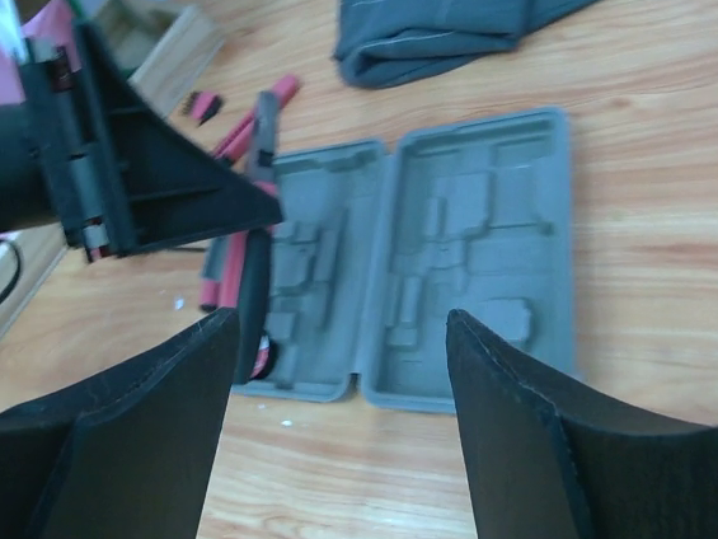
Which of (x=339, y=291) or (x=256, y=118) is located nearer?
(x=256, y=118)

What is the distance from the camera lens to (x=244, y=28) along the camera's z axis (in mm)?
583

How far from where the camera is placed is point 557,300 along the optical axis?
0.887 feet

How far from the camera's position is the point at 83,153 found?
0.669ft

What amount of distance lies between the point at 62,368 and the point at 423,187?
0.39 metres

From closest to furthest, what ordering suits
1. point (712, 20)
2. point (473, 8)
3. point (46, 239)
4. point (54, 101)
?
1. point (54, 101)
2. point (712, 20)
3. point (473, 8)
4. point (46, 239)

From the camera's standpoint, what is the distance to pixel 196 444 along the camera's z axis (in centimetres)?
11.4

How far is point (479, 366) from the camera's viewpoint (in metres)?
0.11

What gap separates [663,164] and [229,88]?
436 mm

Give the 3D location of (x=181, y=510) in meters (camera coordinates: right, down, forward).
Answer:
(-0.038, 0.051, 0.105)

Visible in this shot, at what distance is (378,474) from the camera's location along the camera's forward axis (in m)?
0.30

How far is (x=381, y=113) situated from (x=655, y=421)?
0.39 metres

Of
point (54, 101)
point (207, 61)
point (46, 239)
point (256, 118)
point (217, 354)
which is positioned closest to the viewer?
point (217, 354)

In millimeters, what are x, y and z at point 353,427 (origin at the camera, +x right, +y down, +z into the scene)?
(-3, 102, 321)

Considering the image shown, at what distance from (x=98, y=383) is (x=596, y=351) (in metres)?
0.26

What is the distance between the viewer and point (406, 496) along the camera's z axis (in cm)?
29.0

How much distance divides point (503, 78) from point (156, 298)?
0.36m

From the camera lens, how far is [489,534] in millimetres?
103

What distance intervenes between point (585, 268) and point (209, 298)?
27.6 centimetres

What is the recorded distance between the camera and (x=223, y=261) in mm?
391

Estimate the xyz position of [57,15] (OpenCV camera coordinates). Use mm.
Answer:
(-271, -228, 436)

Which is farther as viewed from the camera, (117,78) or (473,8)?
(473,8)

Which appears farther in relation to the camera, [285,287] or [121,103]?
[285,287]
